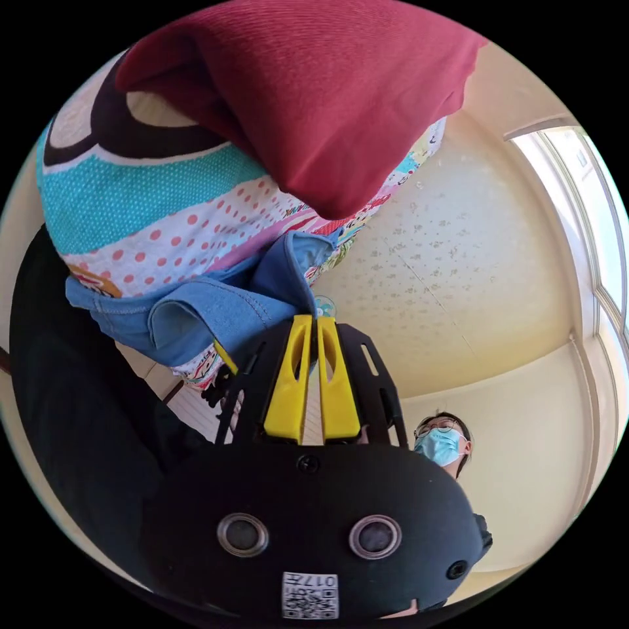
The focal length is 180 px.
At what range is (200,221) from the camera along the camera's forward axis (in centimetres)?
12.8

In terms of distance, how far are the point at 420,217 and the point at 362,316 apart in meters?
1.239

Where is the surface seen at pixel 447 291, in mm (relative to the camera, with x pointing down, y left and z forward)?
(-263, -1197, 1434)

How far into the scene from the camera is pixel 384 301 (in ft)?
6.038

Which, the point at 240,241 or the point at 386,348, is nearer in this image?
the point at 240,241

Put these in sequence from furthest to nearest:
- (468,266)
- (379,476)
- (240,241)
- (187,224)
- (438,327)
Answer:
(438,327) > (468,266) > (240,241) > (187,224) > (379,476)

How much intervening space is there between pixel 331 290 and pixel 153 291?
1990 mm

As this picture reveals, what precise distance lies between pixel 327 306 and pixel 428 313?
1.064 m

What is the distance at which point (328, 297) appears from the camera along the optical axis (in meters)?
2.140

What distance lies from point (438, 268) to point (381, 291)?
60.6 cm

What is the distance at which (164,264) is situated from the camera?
0.126 m

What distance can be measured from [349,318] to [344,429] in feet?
7.178

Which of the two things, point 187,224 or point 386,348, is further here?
point 386,348

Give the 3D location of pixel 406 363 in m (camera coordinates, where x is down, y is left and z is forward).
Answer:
(0.564, -1.190, 2.239)

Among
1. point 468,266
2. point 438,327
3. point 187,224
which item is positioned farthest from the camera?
point 438,327

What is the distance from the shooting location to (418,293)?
160.0 centimetres

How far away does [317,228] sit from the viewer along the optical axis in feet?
1.615

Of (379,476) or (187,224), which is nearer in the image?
(379,476)

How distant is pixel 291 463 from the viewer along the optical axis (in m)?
0.046

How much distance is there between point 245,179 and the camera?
13.2 centimetres

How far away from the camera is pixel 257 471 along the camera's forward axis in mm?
44

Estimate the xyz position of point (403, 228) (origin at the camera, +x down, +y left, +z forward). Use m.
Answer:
(-0.744, -0.705, 1.299)

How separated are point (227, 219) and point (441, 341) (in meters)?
2.228
